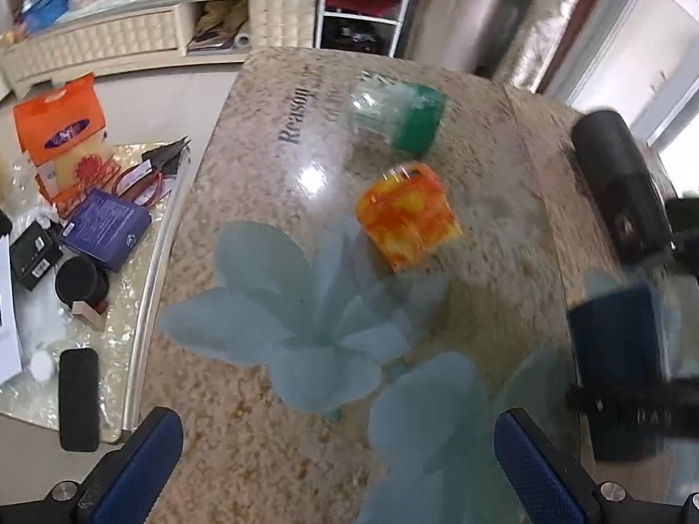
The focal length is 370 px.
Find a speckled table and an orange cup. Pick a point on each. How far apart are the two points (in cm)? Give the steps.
Speckled table: pixel (243, 478), depth ≈ 22.1 cm
Orange cup: pixel (409, 217), depth ≈ 23.8 cm
Gap across the image ≈ 20.3 cm
Depth gap = 23.8 - 22.1 = 1.7 cm
Distance = √(gap across the image² + depth gap²) = √(20.3² + 1.7²) = 20.4 cm
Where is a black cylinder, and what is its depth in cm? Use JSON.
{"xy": [620, 185], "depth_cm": 30.1}
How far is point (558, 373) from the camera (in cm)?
27.4
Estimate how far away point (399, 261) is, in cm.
25.6
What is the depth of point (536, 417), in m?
0.26
